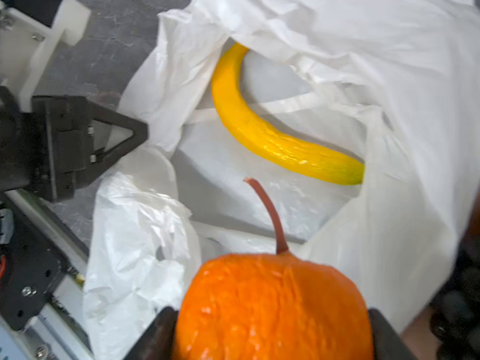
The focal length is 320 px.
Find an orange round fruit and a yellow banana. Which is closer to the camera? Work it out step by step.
Orange round fruit: at (271, 354), depth ≈ 6.9 cm
Yellow banana: at (297, 155), depth ≈ 27.5 cm
Depths: 6.9 < 27.5
Answer: orange round fruit
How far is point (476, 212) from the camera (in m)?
0.215
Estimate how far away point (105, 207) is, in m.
0.250
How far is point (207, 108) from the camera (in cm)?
33.9
